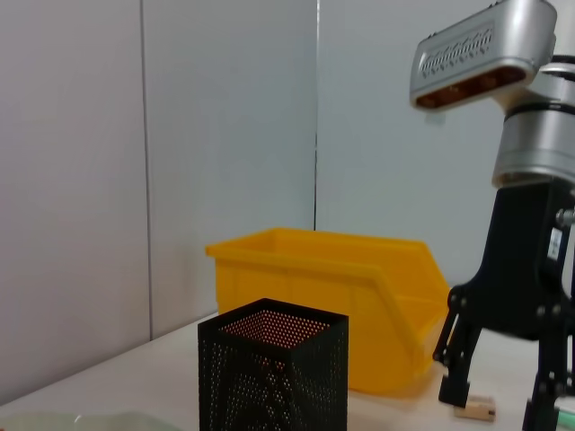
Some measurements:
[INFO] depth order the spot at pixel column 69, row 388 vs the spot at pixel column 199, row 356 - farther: spot at pixel column 69, row 388
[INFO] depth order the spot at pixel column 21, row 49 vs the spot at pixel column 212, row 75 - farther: spot at pixel column 212, row 75
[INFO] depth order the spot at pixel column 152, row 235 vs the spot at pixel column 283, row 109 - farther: spot at pixel column 283, row 109
